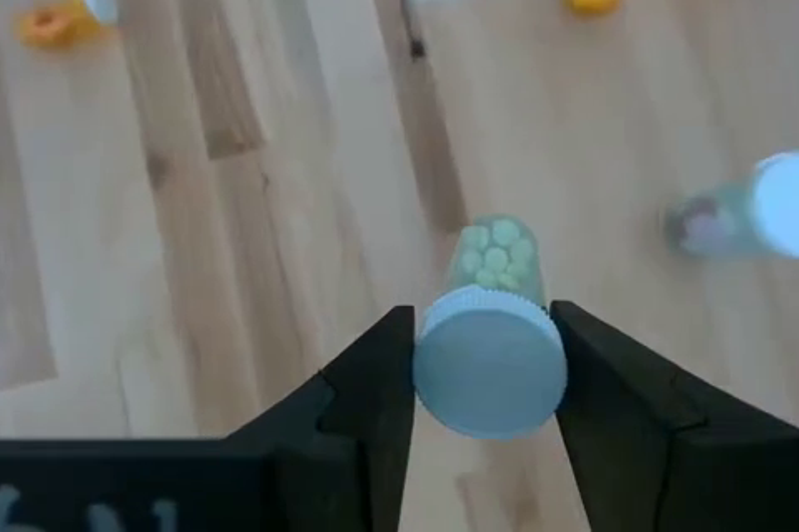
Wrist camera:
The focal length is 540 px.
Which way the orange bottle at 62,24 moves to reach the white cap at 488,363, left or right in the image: right.
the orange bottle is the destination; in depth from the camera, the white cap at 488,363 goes farther
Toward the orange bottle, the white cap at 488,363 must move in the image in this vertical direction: up.
